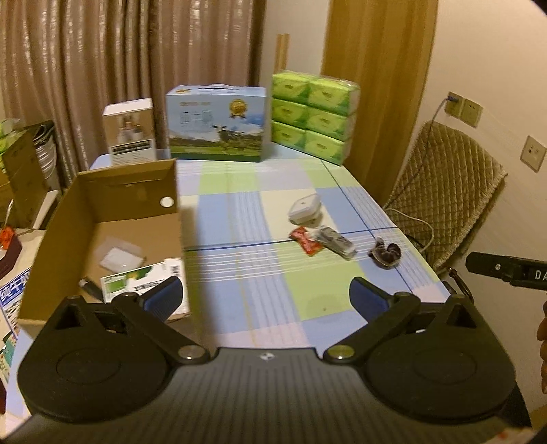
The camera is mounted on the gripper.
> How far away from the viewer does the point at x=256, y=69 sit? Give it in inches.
~55.5 inches.
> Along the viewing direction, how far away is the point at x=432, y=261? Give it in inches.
~33.0 inches.
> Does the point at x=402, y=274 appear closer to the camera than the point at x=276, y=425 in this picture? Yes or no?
No.
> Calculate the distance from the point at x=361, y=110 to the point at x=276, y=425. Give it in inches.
~39.0 inches.
